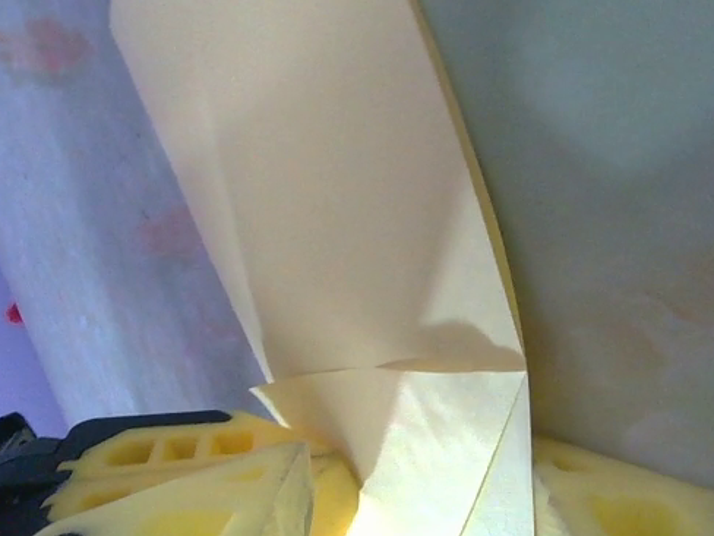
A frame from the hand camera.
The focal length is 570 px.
Hey, is the hand aimed at the paper seen at (265, 21) to within about 50 millimetres? Return a boolean.
Answer:
False
What's the forward offset of the paper seen at (265, 21) from the fingertips along the tool axis? (in millimetres) Number only.
Answer:
46
